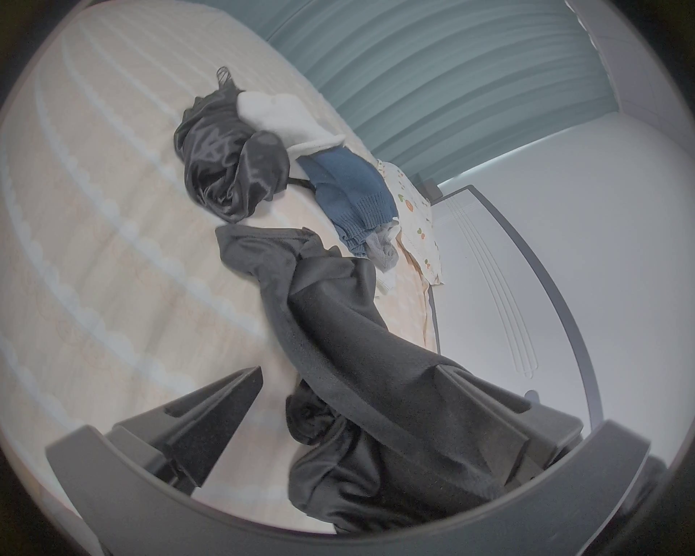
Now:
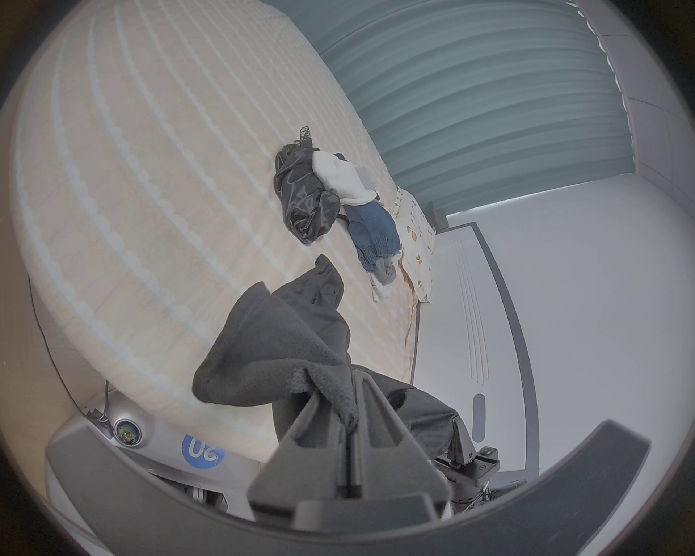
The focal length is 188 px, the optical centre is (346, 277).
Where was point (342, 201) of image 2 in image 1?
[292, 151]
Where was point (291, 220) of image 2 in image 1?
[198, 186]
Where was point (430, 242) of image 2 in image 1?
[428, 214]
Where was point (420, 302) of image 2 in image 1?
[432, 285]
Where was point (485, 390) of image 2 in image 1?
[537, 383]
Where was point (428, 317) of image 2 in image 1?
[445, 302]
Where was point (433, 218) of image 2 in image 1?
[424, 189]
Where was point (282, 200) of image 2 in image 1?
[183, 160]
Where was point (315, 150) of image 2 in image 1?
[241, 92]
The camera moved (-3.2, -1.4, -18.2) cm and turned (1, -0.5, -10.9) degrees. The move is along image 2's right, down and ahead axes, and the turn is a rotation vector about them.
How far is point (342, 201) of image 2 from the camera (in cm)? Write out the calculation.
In image 1: (292, 151)
Lens distortion: too large to triangulate
Estimated depth: about 41.7 cm
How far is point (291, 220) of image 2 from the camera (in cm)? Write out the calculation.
In image 1: (198, 186)
Lens distortion: too large to triangulate
Estimated depth: about 33.8 cm
